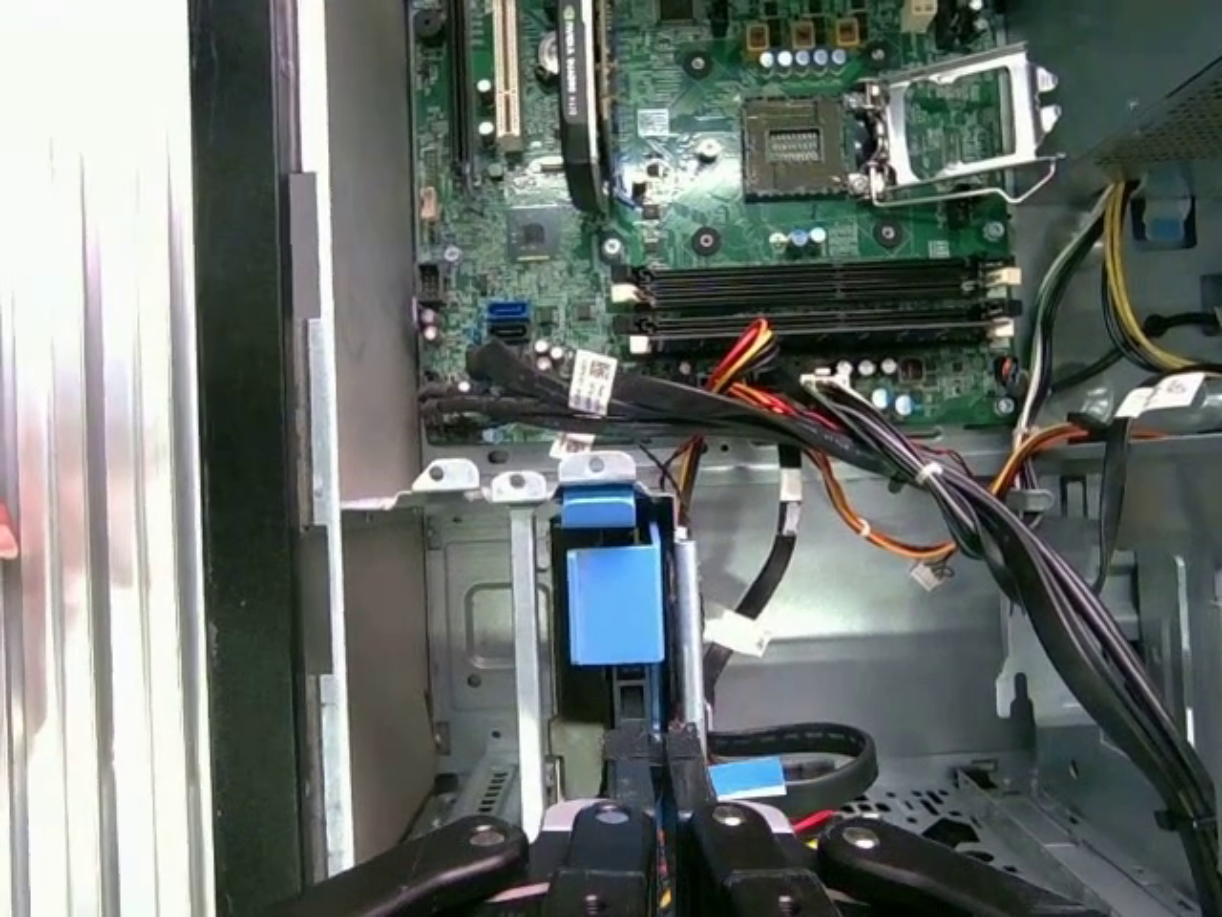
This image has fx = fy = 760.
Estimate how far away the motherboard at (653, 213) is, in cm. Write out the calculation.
True span ≈ 24.0 cm
Endpoints: (417, 213), (1007, 213)
Span in pixels = 1007 - 417 = 590 px
Distance from the camera = focal length × true span / span in pixels = 760 × 24.0 / 590 = 30.9 cm
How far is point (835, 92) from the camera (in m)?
0.31
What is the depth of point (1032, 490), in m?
0.28
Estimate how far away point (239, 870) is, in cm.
15.4
